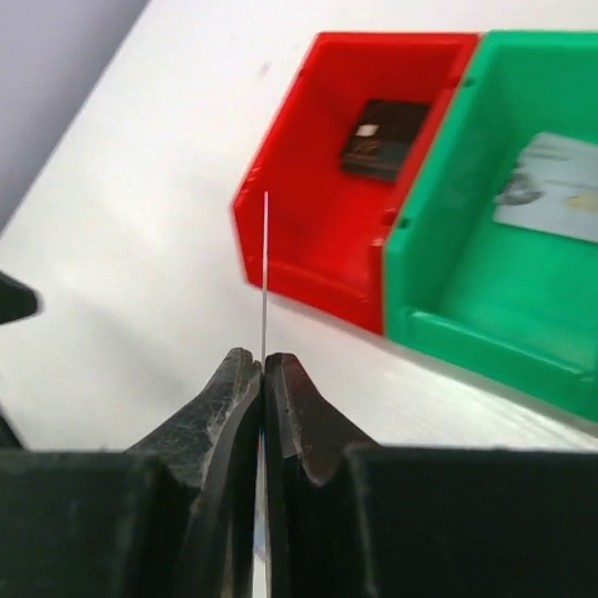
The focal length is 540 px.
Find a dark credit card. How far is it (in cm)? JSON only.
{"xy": [390, 121], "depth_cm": 38.4}
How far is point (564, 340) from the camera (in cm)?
29.6
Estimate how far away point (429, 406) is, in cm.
32.6
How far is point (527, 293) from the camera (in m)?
0.314
